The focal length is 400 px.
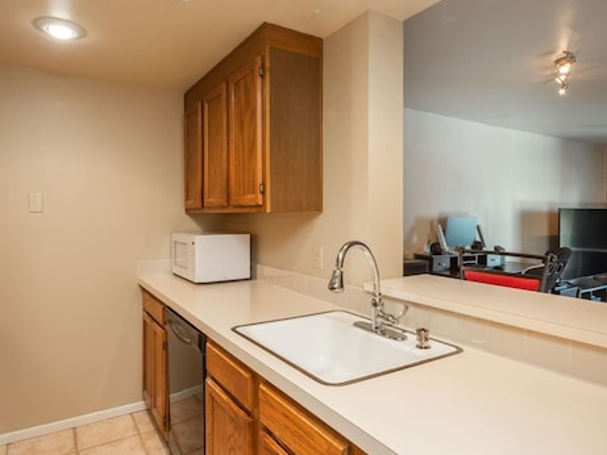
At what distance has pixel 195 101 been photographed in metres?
2.54

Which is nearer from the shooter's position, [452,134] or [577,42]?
[577,42]

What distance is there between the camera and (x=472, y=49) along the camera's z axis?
8.24ft

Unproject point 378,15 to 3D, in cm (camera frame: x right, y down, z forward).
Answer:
(32, -91, 172)

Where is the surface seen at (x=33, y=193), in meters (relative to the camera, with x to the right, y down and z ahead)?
(-1.60, -0.20, 2.26)

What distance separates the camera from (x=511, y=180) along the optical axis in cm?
527

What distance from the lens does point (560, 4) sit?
1964mm

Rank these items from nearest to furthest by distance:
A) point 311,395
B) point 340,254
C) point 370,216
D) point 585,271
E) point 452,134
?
point 311,395
point 340,254
point 370,216
point 452,134
point 585,271

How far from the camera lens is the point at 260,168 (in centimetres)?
186

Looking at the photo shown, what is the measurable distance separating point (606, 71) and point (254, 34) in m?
2.69

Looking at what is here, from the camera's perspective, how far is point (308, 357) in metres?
1.62

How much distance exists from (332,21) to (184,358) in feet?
5.47

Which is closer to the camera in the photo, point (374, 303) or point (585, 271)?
point (374, 303)

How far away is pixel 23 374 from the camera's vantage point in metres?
2.25

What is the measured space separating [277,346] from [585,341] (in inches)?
37.7

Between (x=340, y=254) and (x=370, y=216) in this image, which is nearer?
(x=340, y=254)

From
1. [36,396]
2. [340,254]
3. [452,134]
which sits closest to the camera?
[340,254]

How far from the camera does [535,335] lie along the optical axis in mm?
1200

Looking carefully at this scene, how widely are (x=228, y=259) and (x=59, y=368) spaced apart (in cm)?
121

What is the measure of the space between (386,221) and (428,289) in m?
0.35

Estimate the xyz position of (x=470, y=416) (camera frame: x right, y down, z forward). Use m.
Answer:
(0.36, 0.41, 0.91)

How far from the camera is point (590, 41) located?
2443 millimetres

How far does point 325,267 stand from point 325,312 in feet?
0.94
